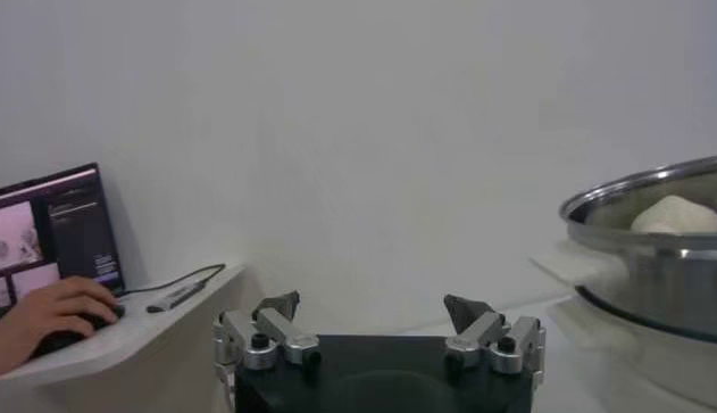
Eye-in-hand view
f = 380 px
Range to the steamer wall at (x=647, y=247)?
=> About 26 cm from the camera.
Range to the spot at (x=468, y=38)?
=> About 62 cm from the camera.
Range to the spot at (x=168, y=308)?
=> About 50 cm from the camera.
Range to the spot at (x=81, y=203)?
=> About 72 cm from the camera.
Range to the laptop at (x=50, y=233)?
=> About 73 cm from the camera.
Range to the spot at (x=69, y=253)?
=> About 72 cm from the camera.
